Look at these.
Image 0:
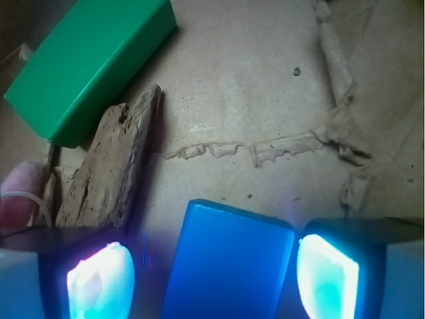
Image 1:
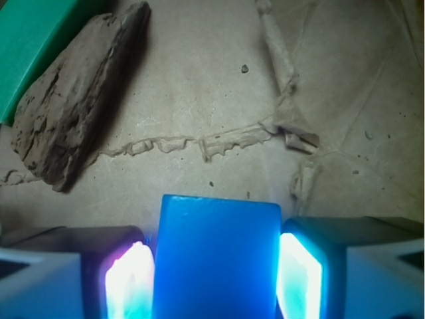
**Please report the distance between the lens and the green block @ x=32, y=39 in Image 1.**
about 6.2 cm

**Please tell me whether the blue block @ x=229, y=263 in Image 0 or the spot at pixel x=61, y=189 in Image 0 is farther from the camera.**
the spot at pixel x=61, y=189 in Image 0

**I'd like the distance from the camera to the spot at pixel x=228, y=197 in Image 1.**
about 6.6 cm

